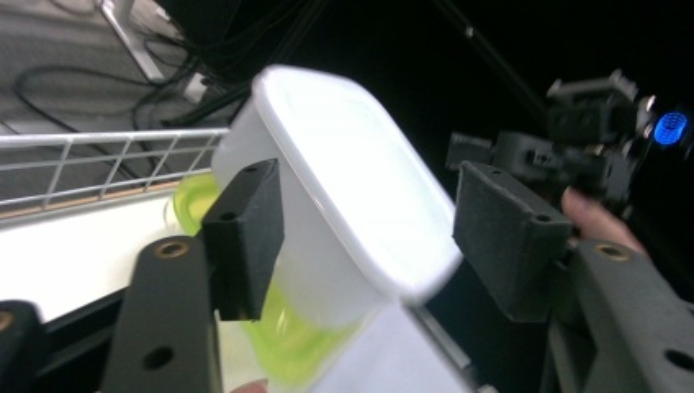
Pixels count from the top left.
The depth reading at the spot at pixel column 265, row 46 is one hundred forty-three centimetres.
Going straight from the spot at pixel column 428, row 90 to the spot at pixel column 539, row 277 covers one hundred thirty centimetres.
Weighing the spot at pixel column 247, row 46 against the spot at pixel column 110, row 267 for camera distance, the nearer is the spot at pixel column 110, row 267.
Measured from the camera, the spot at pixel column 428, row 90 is one hundred twenty-nine centimetres away.
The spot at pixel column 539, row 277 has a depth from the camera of eight centimetres.
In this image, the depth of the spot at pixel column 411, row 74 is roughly one hundred thirty centimetres.
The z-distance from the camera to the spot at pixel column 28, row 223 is seventeen centimetres.
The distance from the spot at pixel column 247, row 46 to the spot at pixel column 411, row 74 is sixty-seven centimetres.
